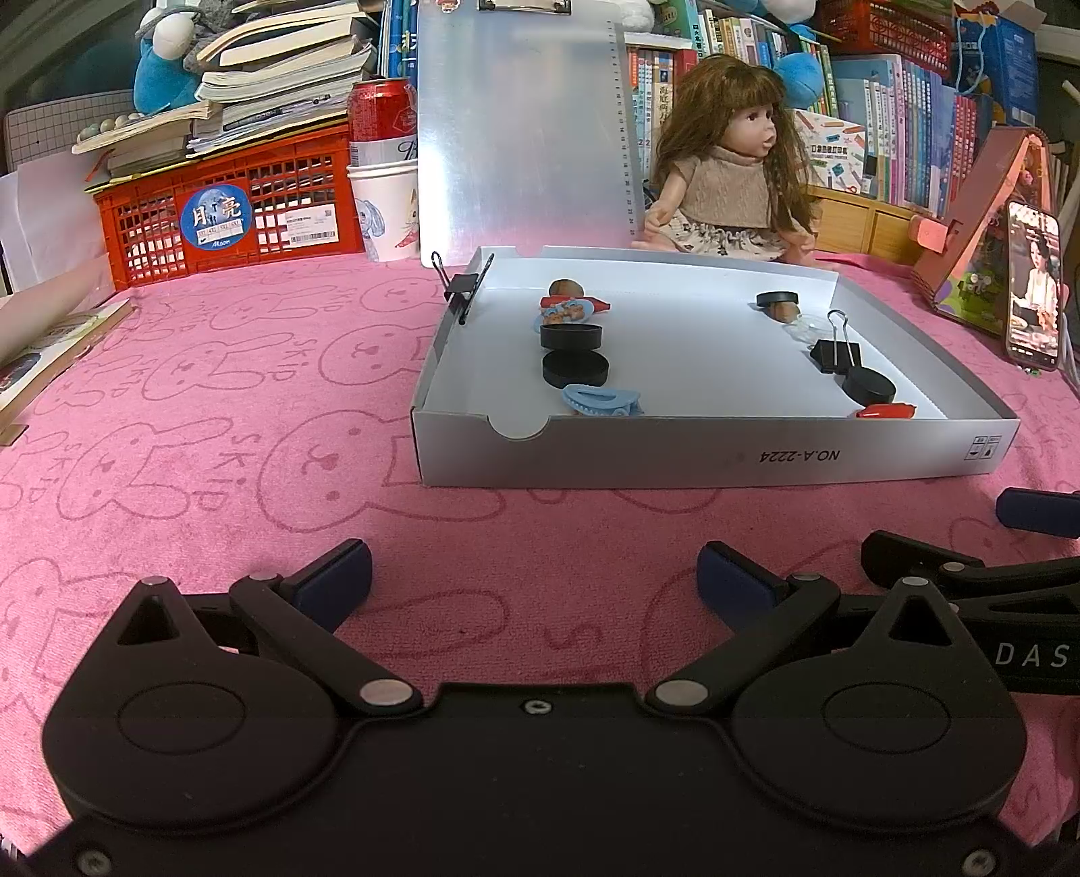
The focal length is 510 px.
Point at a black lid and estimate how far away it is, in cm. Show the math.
Pixel: (564, 366)
Edges: (542, 369), (607, 369)
Apparent span = 607 - 542 = 65 px
Physical span ≈ 3.4 cm
Depth = focal length × physical span / apparent span = 510 × 3.4 / 65 = 26.7 cm
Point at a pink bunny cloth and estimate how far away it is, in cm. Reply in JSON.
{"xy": [234, 434], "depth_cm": 22.1}
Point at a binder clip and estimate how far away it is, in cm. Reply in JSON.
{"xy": [459, 291], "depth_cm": 27.7}
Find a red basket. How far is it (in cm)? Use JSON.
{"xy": [287, 175], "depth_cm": 45.5}
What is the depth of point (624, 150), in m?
0.46
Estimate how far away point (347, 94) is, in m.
0.40
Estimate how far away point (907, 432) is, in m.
0.18
